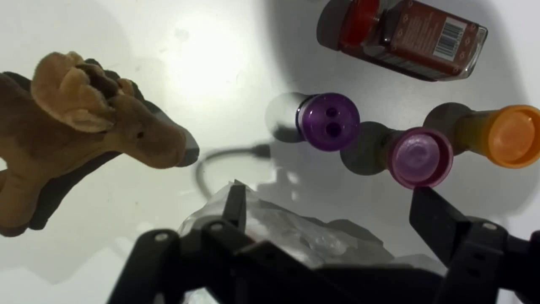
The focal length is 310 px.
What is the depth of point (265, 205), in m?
0.303
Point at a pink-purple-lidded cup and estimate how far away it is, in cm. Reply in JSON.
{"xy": [417, 157], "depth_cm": 25.6}
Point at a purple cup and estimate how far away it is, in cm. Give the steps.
Location: (331, 120)
Edges: (325, 93), (330, 151)
Size in the image = sqrt((330 - 325)^2 + (151 - 93)^2) = 58 px
Physical size ≈ 4.5 cm
Depth = focal length * physical size / size in the image = 310 * 4.5 / 58 = 24.1 cm
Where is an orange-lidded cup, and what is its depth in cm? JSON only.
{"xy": [512, 137], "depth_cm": 25.0}
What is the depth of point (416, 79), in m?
0.289
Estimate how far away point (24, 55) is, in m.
0.278
